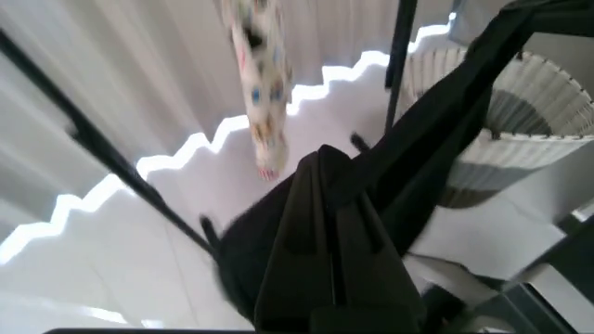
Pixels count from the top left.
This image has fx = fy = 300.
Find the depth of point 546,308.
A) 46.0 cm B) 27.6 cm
A
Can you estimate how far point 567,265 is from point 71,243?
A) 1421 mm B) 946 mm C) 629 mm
A
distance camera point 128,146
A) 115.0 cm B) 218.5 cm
A
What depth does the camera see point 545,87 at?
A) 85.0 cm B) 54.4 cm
A
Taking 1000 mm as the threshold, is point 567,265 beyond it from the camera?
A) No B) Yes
A
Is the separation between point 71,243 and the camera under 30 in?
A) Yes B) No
B
